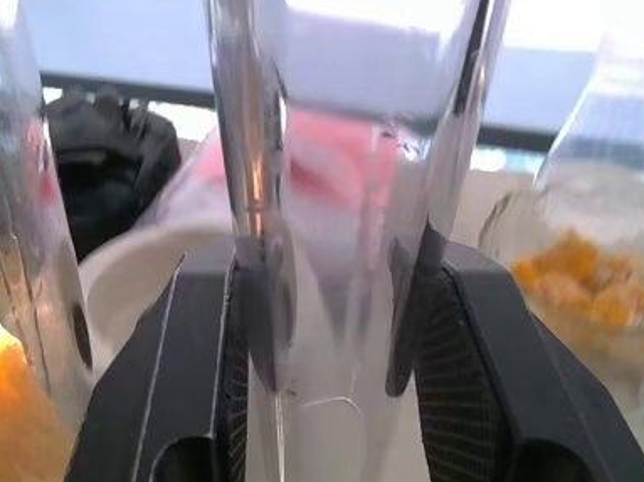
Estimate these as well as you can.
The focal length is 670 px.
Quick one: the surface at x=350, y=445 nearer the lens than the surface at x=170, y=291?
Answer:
Nope.
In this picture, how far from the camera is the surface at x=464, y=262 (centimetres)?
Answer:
The surface at x=464, y=262 is at a depth of 8.5 cm.
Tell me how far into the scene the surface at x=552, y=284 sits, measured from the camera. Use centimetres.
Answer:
Looking through the camera, the surface at x=552, y=284 is about 43.9 cm away.
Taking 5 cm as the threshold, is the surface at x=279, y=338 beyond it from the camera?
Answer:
Yep.
